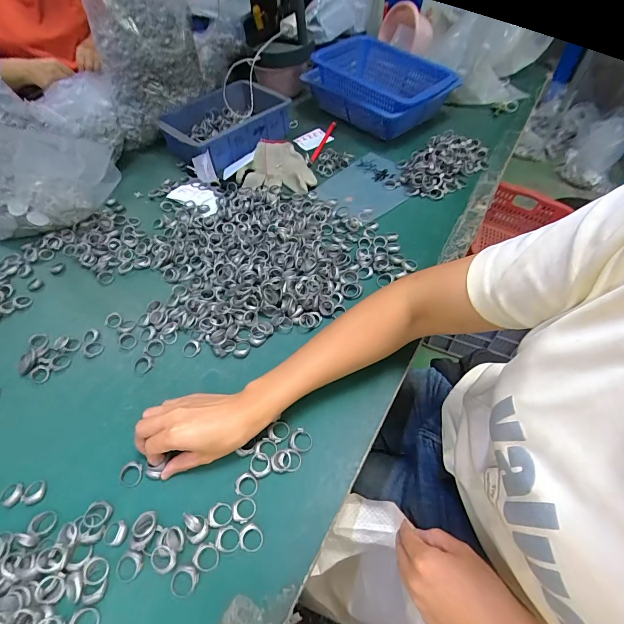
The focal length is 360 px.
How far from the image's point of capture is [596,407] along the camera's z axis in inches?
8.76

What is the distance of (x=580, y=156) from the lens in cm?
186.9

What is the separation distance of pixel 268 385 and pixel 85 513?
8.65 inches

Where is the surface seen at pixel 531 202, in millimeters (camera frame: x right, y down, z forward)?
(776, -386, 1266)

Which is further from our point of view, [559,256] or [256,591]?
[256,591]

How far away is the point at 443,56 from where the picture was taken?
2.727 feet

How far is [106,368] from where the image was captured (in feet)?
1.51

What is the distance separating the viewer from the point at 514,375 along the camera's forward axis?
277mm

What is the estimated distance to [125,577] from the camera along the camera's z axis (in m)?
0.32

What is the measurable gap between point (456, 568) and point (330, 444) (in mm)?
151

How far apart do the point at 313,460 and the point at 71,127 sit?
81.7cm

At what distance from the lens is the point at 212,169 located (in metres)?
0.70

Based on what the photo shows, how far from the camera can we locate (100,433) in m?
0.41

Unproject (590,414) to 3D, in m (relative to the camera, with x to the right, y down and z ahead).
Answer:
(0.175, 0.064, 0.225)

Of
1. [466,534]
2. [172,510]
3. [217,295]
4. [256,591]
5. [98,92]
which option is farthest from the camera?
[98,92]

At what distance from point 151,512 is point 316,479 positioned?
16.4 centimetres

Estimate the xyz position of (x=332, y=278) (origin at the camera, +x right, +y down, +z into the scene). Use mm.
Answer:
(29, -48, 520)

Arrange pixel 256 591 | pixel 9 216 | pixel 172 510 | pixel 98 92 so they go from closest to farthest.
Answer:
1. pixel 256 591
2. pixel 172 510
3. pixel 9 216
4. pixel 98 92

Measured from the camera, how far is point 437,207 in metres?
0.62

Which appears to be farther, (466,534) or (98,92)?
(98,92)

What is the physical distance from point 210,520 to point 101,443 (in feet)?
0.52

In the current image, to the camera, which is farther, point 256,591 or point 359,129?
point 359,129

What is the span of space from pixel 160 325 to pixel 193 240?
0.566 ft
